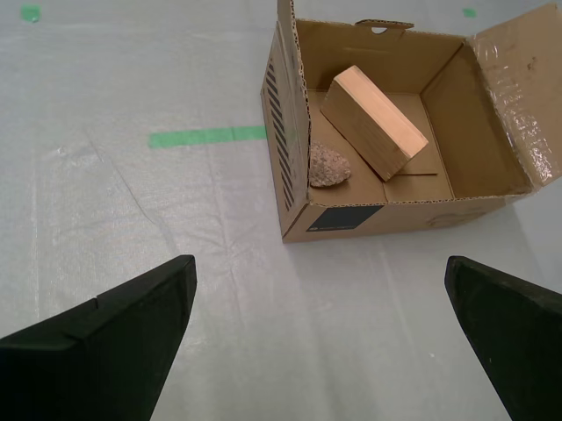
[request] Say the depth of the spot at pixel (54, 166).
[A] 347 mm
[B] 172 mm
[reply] A
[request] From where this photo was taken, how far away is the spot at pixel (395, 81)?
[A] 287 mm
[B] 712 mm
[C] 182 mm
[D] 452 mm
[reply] D
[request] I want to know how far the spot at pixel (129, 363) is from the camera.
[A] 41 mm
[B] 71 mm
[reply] B
